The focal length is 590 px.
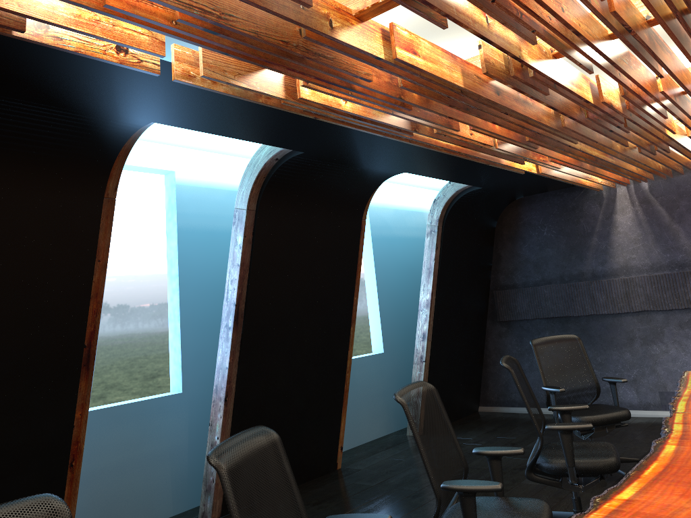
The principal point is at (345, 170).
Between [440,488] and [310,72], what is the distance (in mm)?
2183

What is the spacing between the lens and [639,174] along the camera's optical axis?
7.14 metres

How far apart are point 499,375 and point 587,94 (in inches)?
233

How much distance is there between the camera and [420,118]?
4.09 meters

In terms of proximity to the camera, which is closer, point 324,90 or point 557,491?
point 324,90

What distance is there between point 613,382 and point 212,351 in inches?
154

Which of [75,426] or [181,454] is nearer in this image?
[75,426]

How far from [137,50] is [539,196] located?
719 centimetres

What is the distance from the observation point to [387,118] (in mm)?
4142

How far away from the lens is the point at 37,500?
5.85 ft

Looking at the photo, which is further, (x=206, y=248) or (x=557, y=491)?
(x=206, y=248)

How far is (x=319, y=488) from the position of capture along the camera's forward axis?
581 cm

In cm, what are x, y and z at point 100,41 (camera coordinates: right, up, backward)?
(-115, 60, -277)

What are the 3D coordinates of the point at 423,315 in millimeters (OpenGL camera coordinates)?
(1033, -1932, -7841)

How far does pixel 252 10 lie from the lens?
2694mm

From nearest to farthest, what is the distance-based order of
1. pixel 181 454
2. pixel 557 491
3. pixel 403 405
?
1. pixel 403 405
2. pixel 557 491
3. pixel 181 454

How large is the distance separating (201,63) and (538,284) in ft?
22.7

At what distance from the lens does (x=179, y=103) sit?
3.71 metres

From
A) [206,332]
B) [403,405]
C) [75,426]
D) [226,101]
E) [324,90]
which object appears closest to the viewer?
[403,405]

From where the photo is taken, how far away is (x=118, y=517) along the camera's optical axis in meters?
5.05

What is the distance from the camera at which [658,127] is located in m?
5.02

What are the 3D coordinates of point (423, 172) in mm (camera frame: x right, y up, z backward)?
(838, -22, -6363)

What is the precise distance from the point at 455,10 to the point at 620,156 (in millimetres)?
4123
